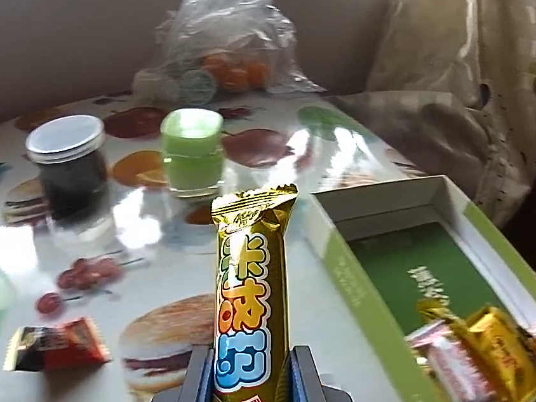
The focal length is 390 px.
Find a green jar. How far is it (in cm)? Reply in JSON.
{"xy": [191, 154], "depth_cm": 30.6}
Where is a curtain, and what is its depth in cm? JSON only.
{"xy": [460, 24], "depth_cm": 56.4}
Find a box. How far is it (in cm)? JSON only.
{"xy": [428, 278], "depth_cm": 28.3}
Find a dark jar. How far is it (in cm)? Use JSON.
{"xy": [69, 170], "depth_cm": 30.3}
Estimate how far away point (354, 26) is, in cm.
63.1
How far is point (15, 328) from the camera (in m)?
0.23
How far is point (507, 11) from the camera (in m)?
0.45
